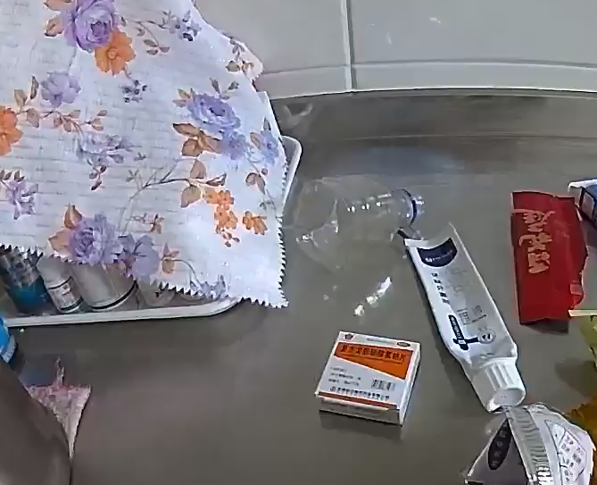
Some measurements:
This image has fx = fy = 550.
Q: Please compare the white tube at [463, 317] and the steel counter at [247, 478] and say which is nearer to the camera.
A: the steel counter
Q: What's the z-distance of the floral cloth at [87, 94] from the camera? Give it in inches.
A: 14.8 in
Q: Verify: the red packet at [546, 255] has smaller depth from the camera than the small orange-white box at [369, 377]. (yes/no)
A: no
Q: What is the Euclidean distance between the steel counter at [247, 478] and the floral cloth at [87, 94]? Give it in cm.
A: 28.8 cm
